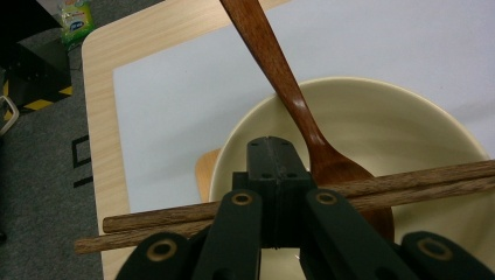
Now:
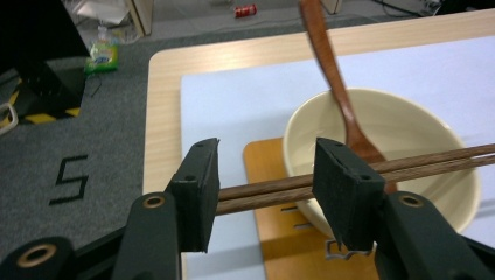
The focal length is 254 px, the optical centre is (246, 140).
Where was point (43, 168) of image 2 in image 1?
[58, 154]
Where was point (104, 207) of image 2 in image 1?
hidden
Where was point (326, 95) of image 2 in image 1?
[274, 100]
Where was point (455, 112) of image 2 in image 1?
[487, 53]
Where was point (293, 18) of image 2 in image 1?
out of view
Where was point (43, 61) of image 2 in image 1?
[18, 42]
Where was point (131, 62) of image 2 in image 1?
[108, 20]
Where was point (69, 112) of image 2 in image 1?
[63, 92]
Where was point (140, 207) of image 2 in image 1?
on the gripper
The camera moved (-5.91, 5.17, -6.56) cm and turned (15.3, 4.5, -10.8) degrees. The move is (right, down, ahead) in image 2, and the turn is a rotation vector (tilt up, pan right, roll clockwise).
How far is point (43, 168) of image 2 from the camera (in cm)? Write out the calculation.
In image 1: (58, 154)
Lens distortion: small
Corrected for the turn = (58, 154) rotated by (-15.3, -4.5, 10.8) degrees = (12, 185)
Parallax in x = 12 - 43 = -31 px
Pixels from centre = 12 - 246 = -234 px
Depth = (focal length × move right - pixels from centre × move ahead) / parallax = (254 × (-5.91) - (-234) × (-6.56)) / (-31) = (-1501.14 - 1535.04) / (-31) = -3036.18 / (-31) = 97.9 cm
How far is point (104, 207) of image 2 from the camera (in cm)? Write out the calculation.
In image 1: hidden, so can't triangulate
Estimated depth ≈ 89.0 cm
